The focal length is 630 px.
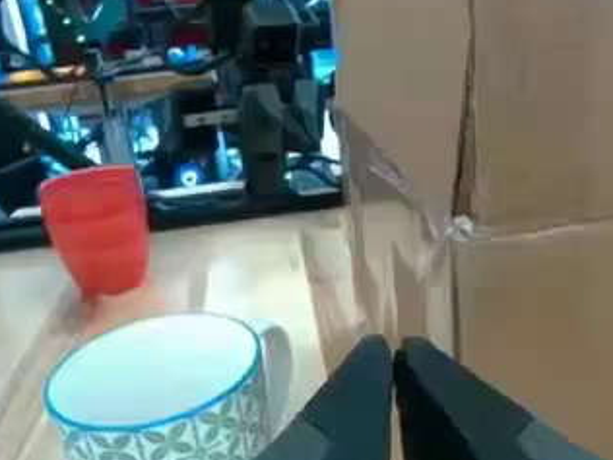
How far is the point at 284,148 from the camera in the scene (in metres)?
0.566

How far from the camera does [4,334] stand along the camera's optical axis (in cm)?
52.7

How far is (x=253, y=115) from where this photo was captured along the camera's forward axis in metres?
0.560

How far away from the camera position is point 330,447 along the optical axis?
0.216 ft

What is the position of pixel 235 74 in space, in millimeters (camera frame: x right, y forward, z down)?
(-63, 588, -141)

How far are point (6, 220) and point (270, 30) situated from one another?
389 mm

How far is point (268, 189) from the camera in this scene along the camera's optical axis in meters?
0.648

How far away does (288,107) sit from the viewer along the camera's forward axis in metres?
0.568

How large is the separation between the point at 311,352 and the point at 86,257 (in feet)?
0.739

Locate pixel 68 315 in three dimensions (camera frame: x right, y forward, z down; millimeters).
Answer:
(-201, 546, 73)

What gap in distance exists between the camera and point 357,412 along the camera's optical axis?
0.245 feet

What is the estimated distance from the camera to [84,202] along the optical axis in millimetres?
535

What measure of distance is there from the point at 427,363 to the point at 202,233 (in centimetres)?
62.0

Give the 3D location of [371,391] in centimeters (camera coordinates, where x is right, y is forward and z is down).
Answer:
(0.9, 8.1, 2.1)

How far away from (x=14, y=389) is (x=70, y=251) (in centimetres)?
13.4

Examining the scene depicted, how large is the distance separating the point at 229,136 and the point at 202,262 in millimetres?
124

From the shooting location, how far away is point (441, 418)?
0.241 ft
